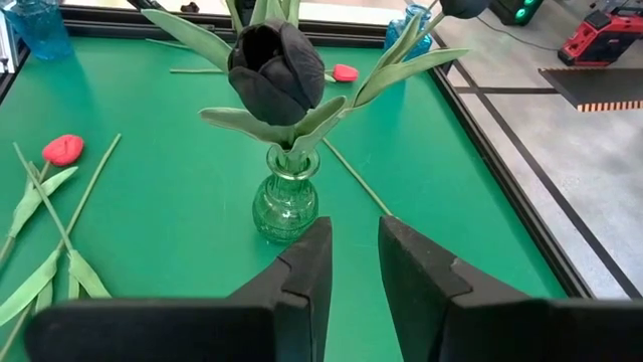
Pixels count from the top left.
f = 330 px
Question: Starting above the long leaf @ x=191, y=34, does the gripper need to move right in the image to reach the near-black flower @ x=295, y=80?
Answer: Yes

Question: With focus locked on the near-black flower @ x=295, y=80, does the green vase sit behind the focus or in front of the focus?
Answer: Behind the focus

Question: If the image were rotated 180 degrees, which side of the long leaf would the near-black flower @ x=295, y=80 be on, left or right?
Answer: Left

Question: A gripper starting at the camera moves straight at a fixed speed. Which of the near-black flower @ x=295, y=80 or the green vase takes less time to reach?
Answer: The near-black flower

